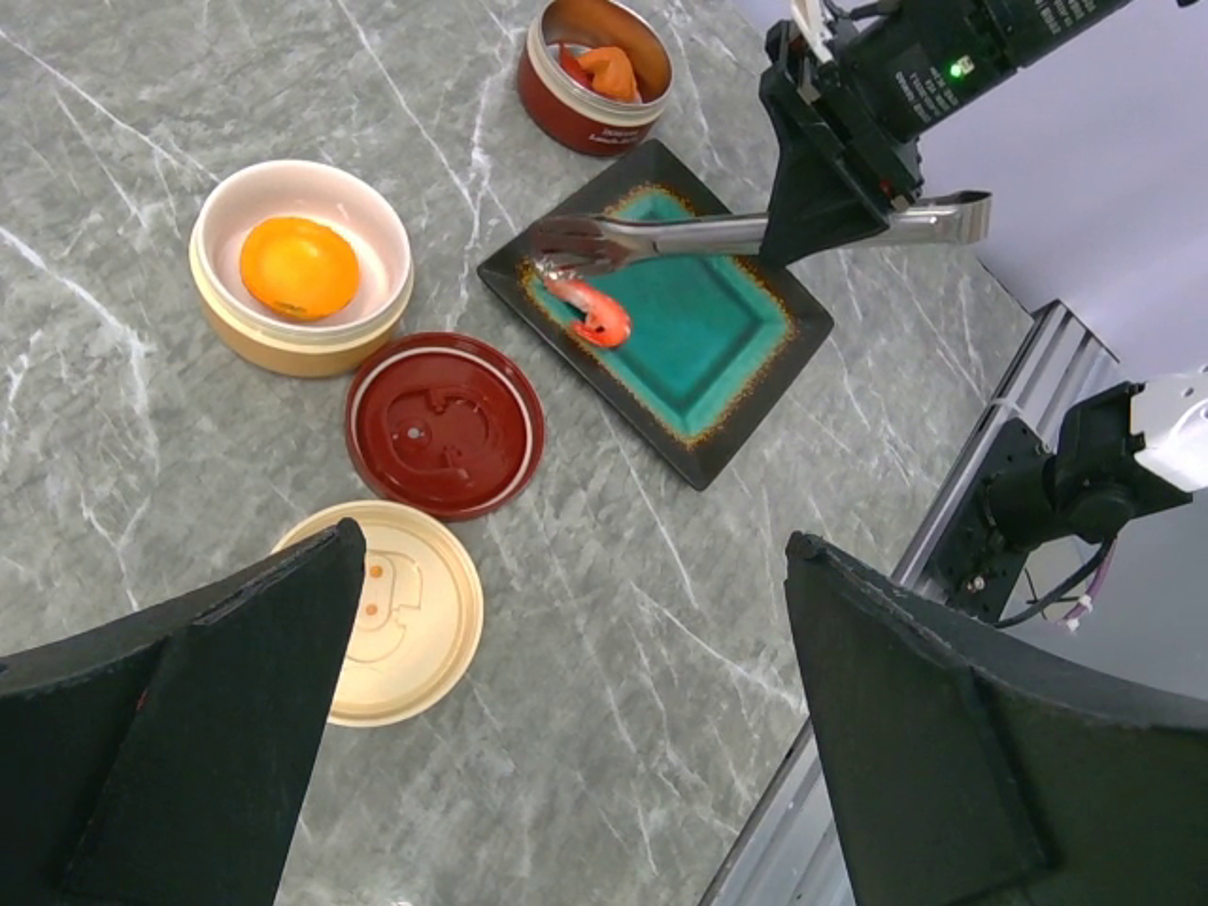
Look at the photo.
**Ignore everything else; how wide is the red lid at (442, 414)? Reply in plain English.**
About 117 millimetres across.

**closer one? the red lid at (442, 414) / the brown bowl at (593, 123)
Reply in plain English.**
the red lid

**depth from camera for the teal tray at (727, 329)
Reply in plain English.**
Depth: 556 millimetres.

